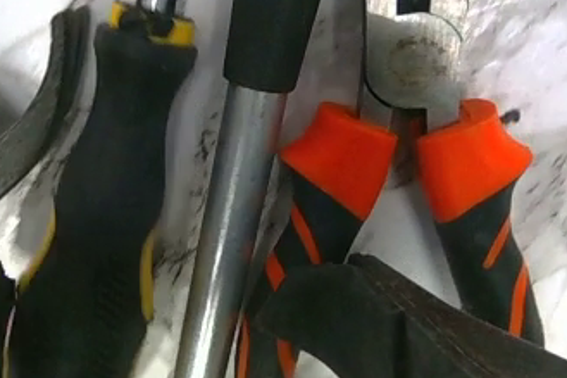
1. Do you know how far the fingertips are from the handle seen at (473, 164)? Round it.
About 0.07 m from the handle seen at (473, 164).
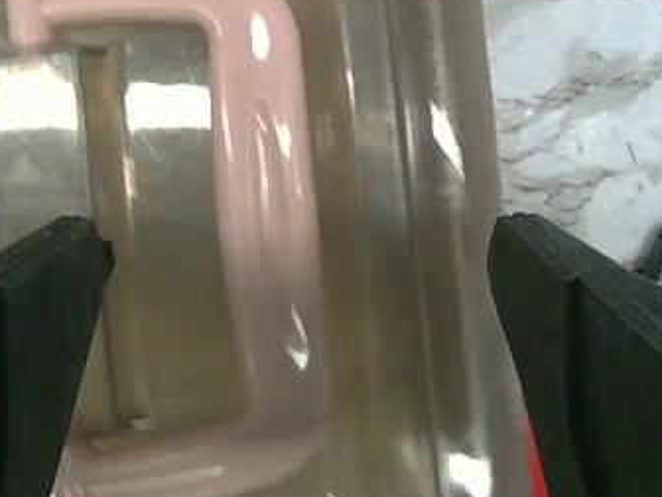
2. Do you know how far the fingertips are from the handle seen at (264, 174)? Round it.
About 0.02 m from the handle seen at (264, 174).
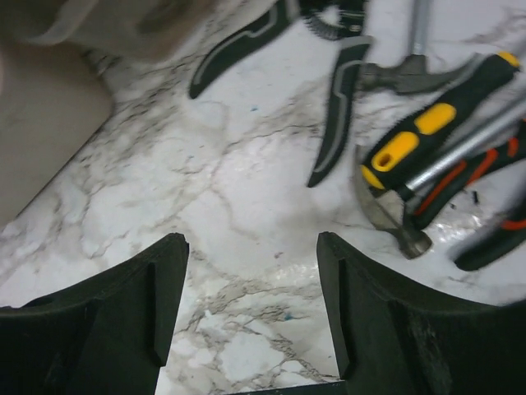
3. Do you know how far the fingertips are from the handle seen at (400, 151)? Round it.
About 0.11 m from the handle seen at (400, 151).
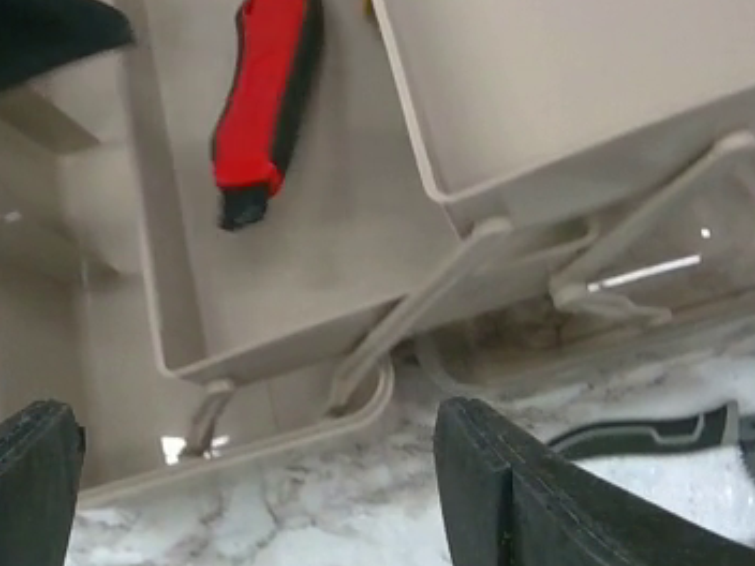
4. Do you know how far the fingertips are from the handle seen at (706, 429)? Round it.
About 0.33 m from the handle seen at (706, 429).
